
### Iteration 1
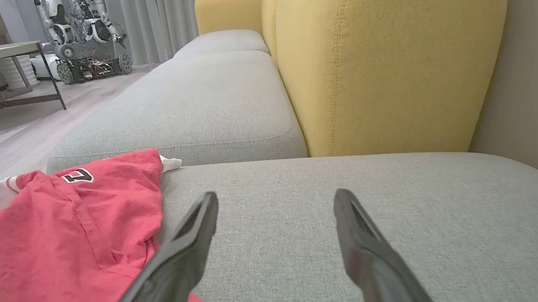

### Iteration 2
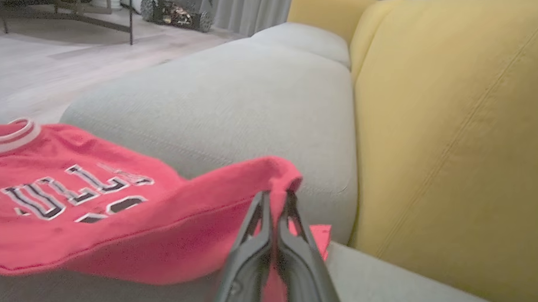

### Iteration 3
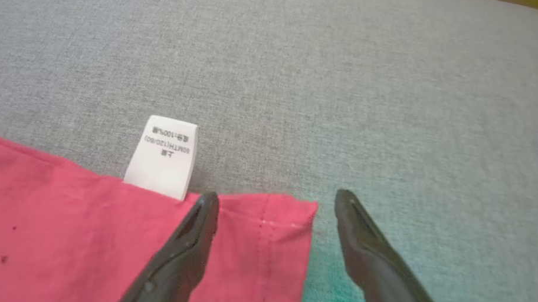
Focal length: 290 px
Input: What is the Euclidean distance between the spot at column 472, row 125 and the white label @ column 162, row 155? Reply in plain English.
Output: Somewhere around 16.6 centimeters.
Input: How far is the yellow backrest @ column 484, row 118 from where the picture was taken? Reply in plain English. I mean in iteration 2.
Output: I'd estimate 31.4 centimeters.
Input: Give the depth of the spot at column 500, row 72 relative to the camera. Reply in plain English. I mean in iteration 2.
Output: I'd say 30.5 centimeters.
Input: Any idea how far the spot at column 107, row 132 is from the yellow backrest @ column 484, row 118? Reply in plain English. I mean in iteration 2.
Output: Around 52.9 centimeters, point to point.
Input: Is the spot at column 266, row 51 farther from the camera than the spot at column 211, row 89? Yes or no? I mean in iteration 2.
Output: Yes
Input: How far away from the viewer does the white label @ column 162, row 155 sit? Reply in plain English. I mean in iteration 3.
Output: It's about 12.4 centimeters away.
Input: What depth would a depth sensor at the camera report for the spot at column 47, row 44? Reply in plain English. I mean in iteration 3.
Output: It's roughly 17.9 centimeters from the lens.
